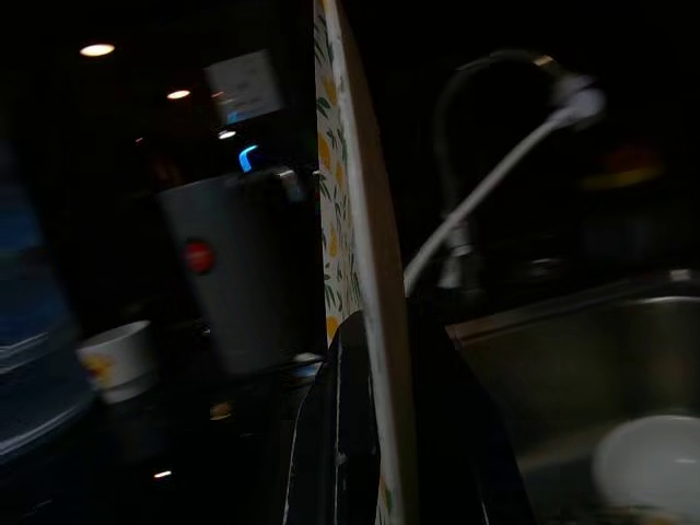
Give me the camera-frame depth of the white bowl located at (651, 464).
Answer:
0.460 metres
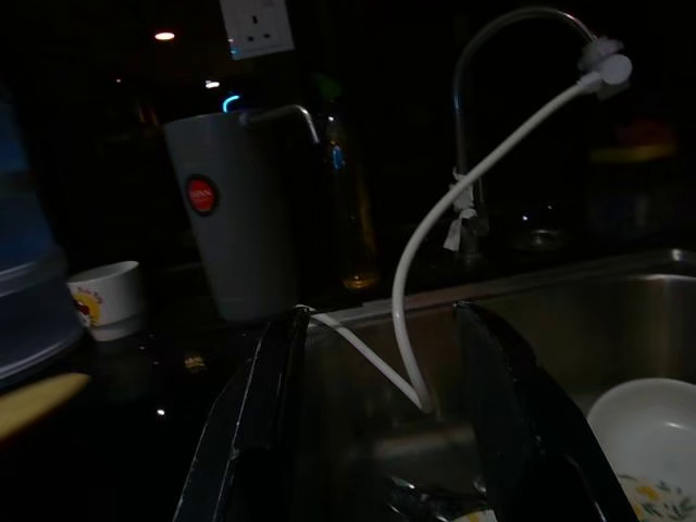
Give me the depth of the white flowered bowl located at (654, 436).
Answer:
0.461 metres
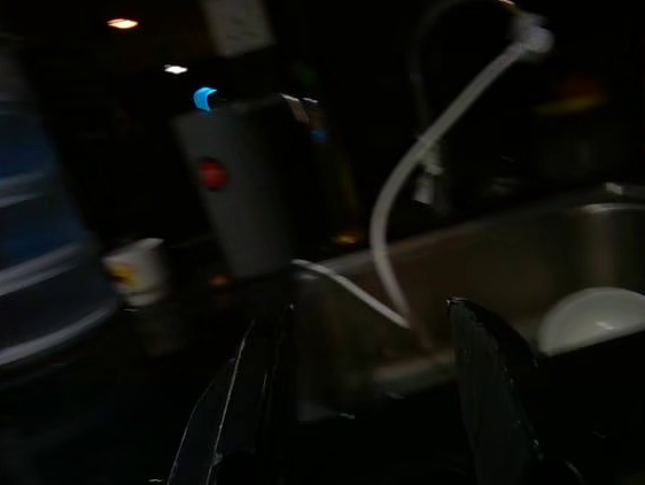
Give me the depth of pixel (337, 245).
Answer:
0.729 metres
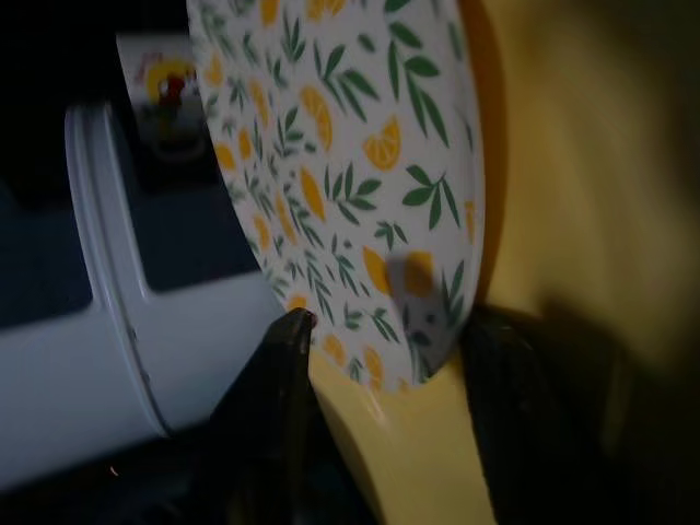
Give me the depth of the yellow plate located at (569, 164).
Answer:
0.073 metres
